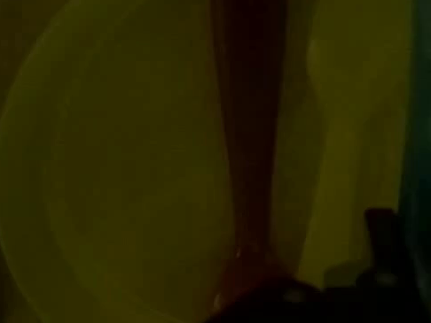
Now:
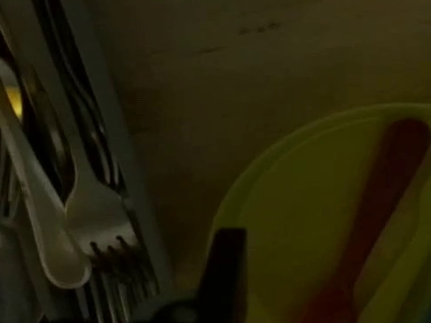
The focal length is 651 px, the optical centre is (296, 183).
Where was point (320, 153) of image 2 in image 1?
[127, 60]
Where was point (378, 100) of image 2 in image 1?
out of view
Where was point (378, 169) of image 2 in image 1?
[226, 52]
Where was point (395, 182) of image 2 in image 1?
[261, 64]
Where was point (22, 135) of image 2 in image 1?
out of view
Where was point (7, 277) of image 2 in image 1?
out of view
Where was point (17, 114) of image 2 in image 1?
out of view
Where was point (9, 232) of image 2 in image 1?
out of view
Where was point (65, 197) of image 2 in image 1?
out of view
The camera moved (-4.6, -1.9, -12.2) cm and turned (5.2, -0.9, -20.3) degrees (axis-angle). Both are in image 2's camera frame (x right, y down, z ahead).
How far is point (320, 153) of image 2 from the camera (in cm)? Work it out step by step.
Match in image 1: (127, 60)
Lens distortion: small
With the camera's turn undone = (127, 60) rotated by (-5.2, 0.9, 20.3) degrees = (182, 72)
Shift in x = 182 − 320 = -138 px
Pixels from centre = 182 − 296 = -114 px
Depth = (focal length × move right − pixels from centre × move ahead) / shift = (651 × (-4.6) − (-114) × (-12.2)) / (-138) = (-2994.6 − 1390.8) / (-138) = -4385.4 / (-138) = 31.8 cm
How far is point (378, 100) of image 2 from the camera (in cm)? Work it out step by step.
Match in image 1: out of view, so can't triangulate
Depth ≈ 30.6 cm
